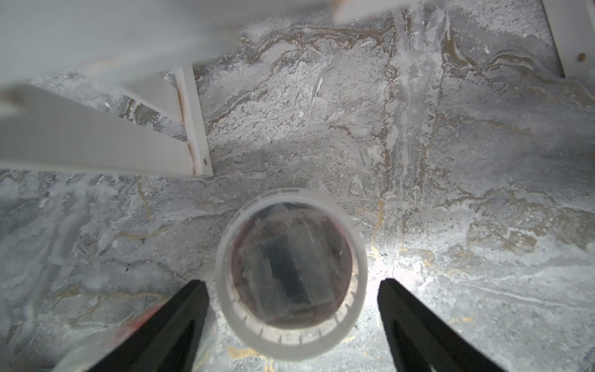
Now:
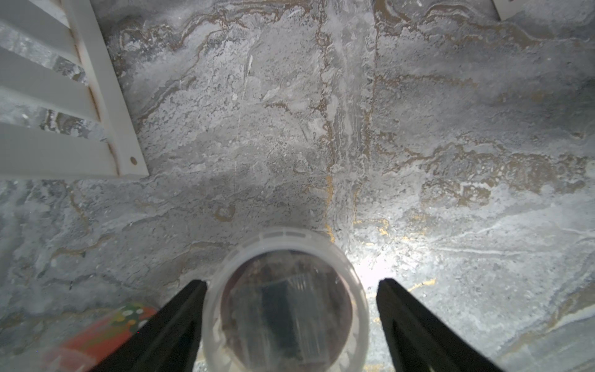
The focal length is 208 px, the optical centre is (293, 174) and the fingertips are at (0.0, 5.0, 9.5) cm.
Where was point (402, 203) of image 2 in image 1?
[448, 238]
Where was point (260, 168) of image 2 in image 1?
[317, 184]
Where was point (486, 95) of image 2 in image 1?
[542, 147]
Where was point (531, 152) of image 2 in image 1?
[582, 208]
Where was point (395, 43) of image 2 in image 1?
[460, 85]
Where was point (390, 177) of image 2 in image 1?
[440, 211]
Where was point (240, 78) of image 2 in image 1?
[309, 97]
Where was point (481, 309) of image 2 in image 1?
[514, 354]
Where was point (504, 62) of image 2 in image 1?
[563, 117]
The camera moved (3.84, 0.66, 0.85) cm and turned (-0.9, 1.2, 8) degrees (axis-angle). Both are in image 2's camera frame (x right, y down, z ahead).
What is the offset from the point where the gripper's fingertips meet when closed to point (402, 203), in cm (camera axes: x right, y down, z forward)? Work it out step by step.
Same point in image 1: (448, 238)
Lens distortion: small
With the camera's turn undone = (448, 238) rotated by (0.9, -1.2, -8) degrees = (448, 212)
Parallax in x = 448 - 402 = 46 px
Pixels from centre = 448 - 293 = 155 px
Depth = (focal length · move right - pixels from centre · move ahead) / parallax = (208 · 3.84 - 155 · 0.85) / 46 = (798.72 - 131.75) / 46 = 666.97 / 46 = 14.5 cm
Right of the camera = (x - centre x) · depth / focal length = (402 - 293) · 14.5 / 208 = 7.6 cm
Down from the camera = (y - centre y) · depth / focal length = (203 - 174) · 14.5 / 208 = 2.0 cm
Offset = (right, down, depth) - fingertips = (7.6, 2.0, 14.5) - (0.0, 5.0, 9.5) = (7.6, -3.0, 5.0) cm
Between the fingers? no
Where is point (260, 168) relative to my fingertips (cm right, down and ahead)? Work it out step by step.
Same point in image 1: (317, 184)
Lens distortion: small
With the camera's turn undone = (317, 184) rotated by (0.9, -1.2, -8) degrees = (314, 178)
Parallax in x = 314 - 260 = 54 px
Pixels from centre = 314 - 293 = 21 px
Depth = (focal length · move right - pixels from centre · move ahead) / parallax = (208 · 3.84 - 21 · 0.85) / 54 = (798.72 - 17.85) / 54 = 780.87 / 54 = 14.5 cm
Right of the camera = (x - centre x) · depth / focal length = (260 - 293) · 14.5 / 208 = -2.3 cm
Down from the camera = (y - centre y) · depth / focal length = (168 - 174) · 14.5 / 208 = -0.4 cm
Offset = (right, down, depth) - fingertips = (-2.3, -0.4, 14.5) - (0.0, 5.0, 9.5) = (-2.3, -5.4, 5.0) cm
Between the fingers? no
